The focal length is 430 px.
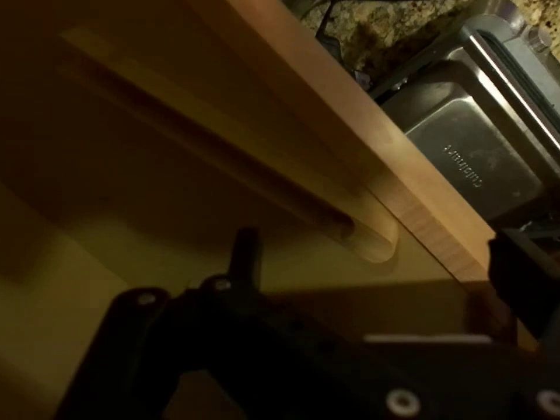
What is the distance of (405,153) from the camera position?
0.791 feet

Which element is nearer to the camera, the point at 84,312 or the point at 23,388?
the point at 23,388

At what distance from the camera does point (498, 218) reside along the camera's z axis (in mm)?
623

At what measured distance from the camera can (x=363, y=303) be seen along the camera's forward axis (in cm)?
30.2

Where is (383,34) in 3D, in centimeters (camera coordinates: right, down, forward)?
(16.6, -28.1, 67.9)

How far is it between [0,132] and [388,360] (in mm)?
358

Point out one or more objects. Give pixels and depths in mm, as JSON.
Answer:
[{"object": "wooden bar", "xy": [374, 241], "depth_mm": 242}, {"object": "steel grill", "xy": [475, 145], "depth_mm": 570}]

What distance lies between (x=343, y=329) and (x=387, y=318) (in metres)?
0.043

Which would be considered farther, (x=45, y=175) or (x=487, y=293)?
(x=45, y=175)

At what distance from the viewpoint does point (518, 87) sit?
466 mm

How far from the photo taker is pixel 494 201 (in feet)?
1.990

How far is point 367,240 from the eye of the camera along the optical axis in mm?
243

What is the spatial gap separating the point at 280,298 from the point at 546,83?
0.487 meters

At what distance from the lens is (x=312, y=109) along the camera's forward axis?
223 millimetres

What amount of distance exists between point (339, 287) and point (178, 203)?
132mm

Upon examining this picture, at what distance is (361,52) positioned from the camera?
2.327 ft

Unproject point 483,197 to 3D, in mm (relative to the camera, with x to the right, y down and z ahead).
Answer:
(296, -18, 610)

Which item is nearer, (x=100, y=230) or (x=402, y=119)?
(x=100, y=230)
